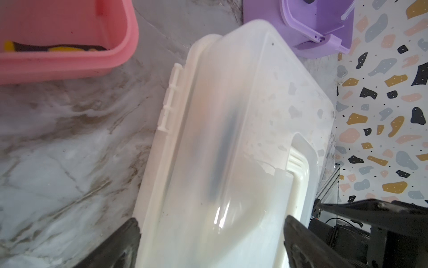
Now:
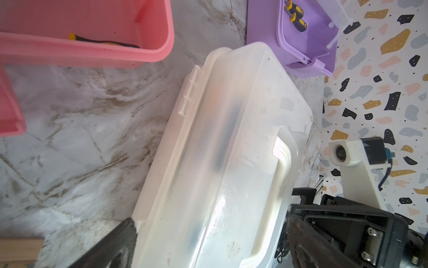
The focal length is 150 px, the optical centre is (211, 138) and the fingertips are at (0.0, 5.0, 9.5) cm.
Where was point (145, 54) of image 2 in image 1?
[103, 57]
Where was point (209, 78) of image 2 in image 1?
[195, 78]
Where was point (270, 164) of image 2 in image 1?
[284, 185]
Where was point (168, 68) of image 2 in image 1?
[149, 69]
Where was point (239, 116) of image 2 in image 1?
[237, 126]
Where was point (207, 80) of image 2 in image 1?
[191, 81]
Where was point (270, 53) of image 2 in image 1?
[274, 35]
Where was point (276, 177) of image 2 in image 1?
[292, 197]
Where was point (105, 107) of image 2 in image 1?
[73, 128]
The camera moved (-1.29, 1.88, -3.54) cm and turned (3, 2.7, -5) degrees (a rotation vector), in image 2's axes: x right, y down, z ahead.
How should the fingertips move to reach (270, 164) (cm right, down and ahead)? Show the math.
Same point in image 1: (284, 185)
Lens distortion: small
Without the rotation = (284, 185) rotated by (-3, -2.7, 5) degrees = (272, 199)
Disparity in y = 199 - 164 = 35 px
Pixels from centre = 199 - 138 = 61 px
Depth = (focal length * move down - pixels from centre * move ahead) / disparity = (150 * 1.88 - 61 * (-3.54)) / 35 = (282 - (-215.94)) / 35 = 497.94 / 35 = 14.2 cm
Right of the camera ≈ 5.6 cm
Down from the camera ≈ 2.3 cm
Offset = (right, down, depth) - fingertips = (5.6, 2.3, 14.2) - (0.0, 5.0, 9.5) = (5.6, -2.7, 4.7) cm
Between the fingers? no
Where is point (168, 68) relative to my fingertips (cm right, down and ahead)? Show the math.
Same point in image 1: (149, 69)
Lens distortion: small
Without the rotation = (149, 69) rotated by (-3, -2.7, 5) degrees = (148, 72)
Disparity in x = 148 - 168 = -20 px
Pixels from centre = 148 - 211 = -63 px
Depth = (focal length * move right - pixels from centre * move ahead) / disparity = (150 * (-1.29) - (-63) * (-3.54)) / (-20) = (-193.5 - 223.02) / (-20) = -416.52 / (-20) = 20.8 cm
Right of the camera ≈ -6.0 cm
Down from the camera ≈ -9.1 cm
Offset = (right, down, depth) - fingertips = (-6.0, -9.1, 20.8) - (0.0, 5.0, 9.5) = (-6.0, -14.1, 11.3) cm
Between the fingers? no
